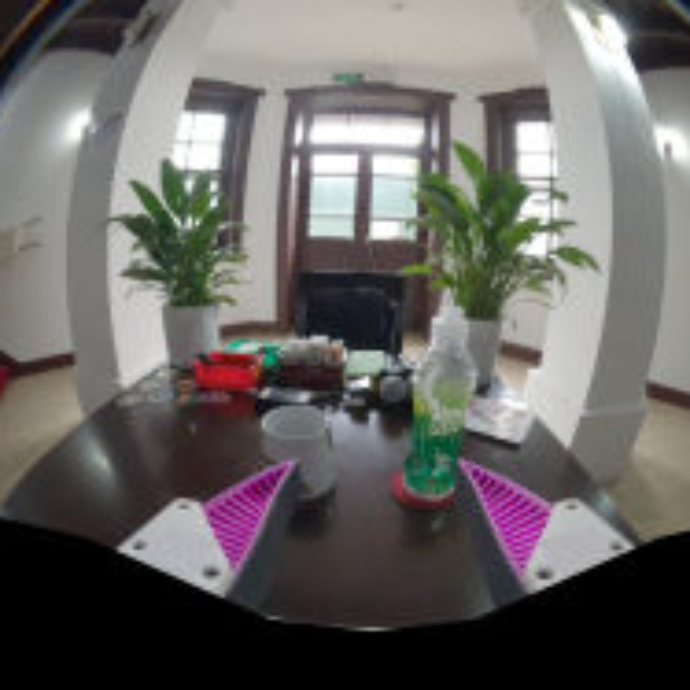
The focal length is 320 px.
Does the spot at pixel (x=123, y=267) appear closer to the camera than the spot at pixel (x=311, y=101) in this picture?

yes

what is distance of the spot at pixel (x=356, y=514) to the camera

32.4 cm

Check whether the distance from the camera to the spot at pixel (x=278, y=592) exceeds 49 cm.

no

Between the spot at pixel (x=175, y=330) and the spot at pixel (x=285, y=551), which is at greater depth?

the spot at pixel (x=175, y=330)

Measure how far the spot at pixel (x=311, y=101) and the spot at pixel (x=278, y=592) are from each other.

398.8 cm

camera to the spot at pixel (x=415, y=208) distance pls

344.6 cm

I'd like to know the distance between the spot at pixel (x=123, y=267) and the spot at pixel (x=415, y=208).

315.8 cm

